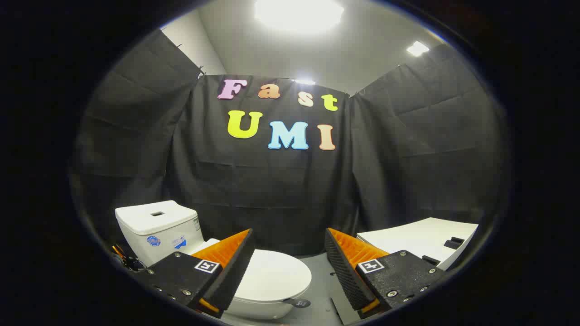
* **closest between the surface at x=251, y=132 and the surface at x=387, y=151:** The surface at x=387, y=151.
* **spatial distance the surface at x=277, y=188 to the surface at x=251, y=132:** 587 mm.
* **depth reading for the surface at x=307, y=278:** 342 mm.
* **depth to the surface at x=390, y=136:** 987 mm.
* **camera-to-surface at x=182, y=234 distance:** 369 mm.
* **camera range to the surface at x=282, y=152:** 1260 mm.
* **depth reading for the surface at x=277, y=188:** 1201 mm.
